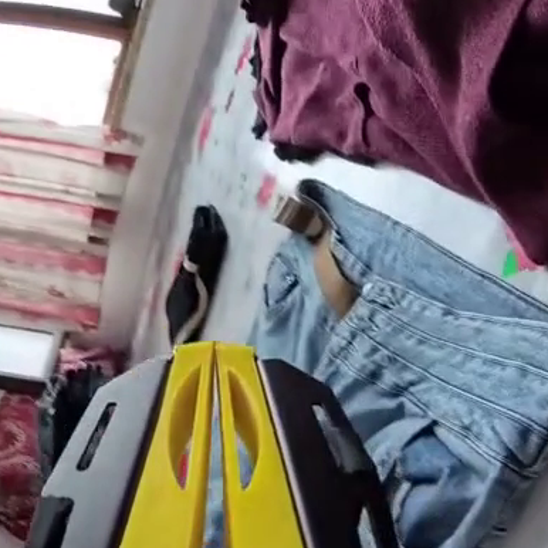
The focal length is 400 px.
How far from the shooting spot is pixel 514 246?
1.086ft

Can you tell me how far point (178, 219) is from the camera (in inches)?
79.42

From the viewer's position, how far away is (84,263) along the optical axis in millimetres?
2457

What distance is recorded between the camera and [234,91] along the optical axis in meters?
1.49

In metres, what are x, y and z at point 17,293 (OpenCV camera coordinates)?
(-1.749, 0.072, 2.367)

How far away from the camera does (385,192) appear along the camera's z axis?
1.722 feet

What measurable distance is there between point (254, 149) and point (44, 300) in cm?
211.0

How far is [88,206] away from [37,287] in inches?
27.32

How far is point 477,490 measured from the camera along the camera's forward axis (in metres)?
0.25

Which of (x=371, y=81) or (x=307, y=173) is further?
(x=307, y=173)

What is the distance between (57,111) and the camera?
219.1cm

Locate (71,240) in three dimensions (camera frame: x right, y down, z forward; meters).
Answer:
(-1.285, -0.256, 2.358)

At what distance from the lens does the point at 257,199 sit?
979mm

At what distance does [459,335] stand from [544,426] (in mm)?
112

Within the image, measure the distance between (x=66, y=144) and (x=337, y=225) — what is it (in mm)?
2116

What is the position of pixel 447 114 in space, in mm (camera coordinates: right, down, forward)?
(167, -153, 357)

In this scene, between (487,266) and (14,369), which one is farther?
(14,369)

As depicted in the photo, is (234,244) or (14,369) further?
(14,369)

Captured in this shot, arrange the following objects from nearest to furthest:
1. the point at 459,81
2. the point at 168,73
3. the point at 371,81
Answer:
the point at 459,81 → the point at 371,81 → the point at 168,73

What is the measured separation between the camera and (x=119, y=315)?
9.147 feet

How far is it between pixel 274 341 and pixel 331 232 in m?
0.19

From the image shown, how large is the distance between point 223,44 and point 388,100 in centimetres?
183.2

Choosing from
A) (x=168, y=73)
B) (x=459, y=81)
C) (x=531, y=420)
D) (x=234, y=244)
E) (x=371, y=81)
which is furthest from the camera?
(x=168, y=73)
